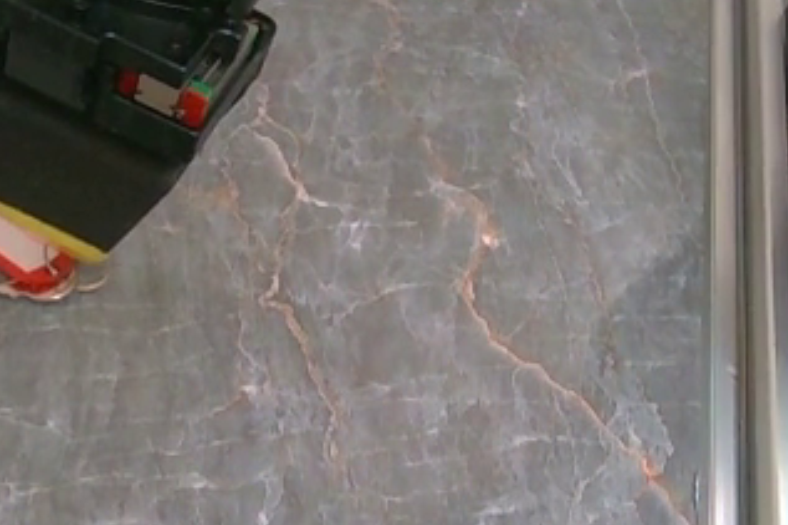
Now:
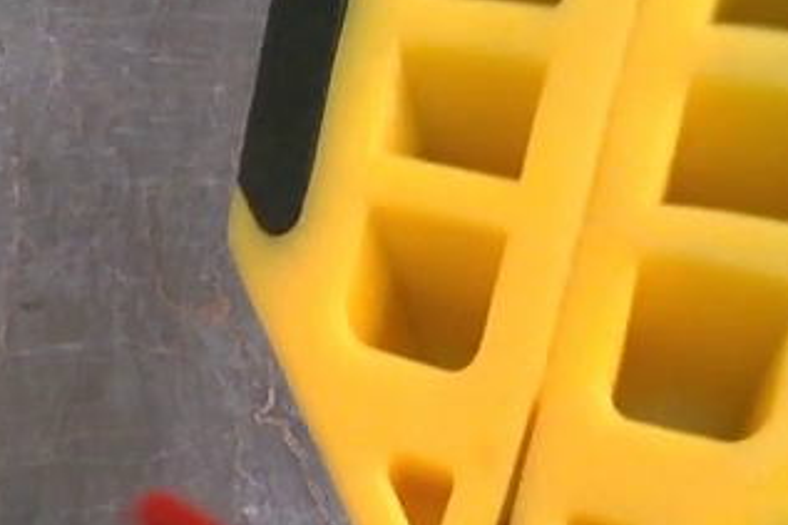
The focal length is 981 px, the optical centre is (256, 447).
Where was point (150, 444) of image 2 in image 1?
[153, 318]
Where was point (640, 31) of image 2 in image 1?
out of view
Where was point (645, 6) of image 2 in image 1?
out of view
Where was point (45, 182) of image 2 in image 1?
hidden
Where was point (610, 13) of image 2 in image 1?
out of view
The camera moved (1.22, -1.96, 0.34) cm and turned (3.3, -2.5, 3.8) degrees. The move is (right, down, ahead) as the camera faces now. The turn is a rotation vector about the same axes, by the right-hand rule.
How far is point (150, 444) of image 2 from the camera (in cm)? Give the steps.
Same point in image 1: (153, 318)
Lens distortion: small
Without the rotation = (153, 318) rotated by (-3.3, 2.5, -3.8) degrees = (190, 381)
Disparity in y = 381 - 444 = -63 px
Pixels from centre = 381 - 447 = -66 px
Depth = (focal length · move down - pixels from centre · move ahead) / disparity = (981 · (-1.96) - (-66) · 0.34) / (-63) = (-1922.76 - (-22.44)) / (-63) = -1900.32 / (-63) = 30.2 cm
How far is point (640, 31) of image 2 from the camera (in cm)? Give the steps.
Same point in image 1: out of view, so can't triangulate
Depth ≈ 6.2 cm
